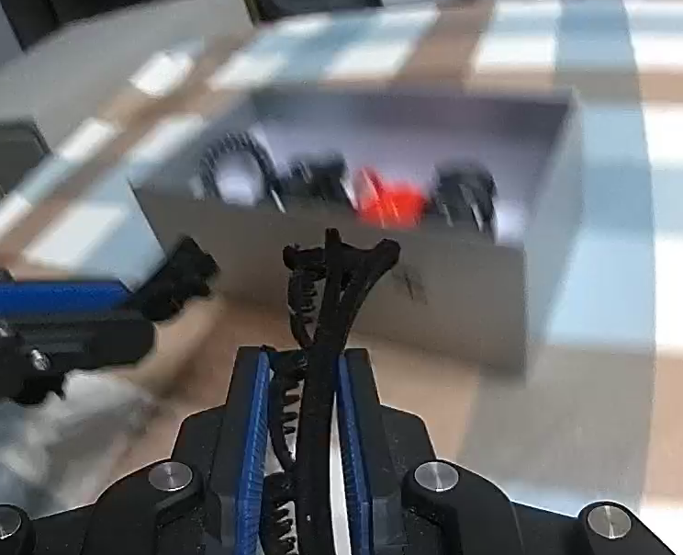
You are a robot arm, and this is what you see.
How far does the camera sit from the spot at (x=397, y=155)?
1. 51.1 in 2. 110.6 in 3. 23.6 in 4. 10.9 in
4. 10.9 in

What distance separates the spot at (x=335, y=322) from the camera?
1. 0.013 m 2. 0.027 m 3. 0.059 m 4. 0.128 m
4. 0.128 m

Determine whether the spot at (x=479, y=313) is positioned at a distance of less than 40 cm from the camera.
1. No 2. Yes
2. Yes

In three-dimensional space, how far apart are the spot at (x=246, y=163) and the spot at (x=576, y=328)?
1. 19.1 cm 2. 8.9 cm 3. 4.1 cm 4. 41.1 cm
1. 19.1 cm

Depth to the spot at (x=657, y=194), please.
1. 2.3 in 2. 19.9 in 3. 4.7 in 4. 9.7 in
4. 9.7 in

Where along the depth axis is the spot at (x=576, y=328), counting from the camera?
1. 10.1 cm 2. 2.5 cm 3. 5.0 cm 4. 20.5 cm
4. 20.5 cm

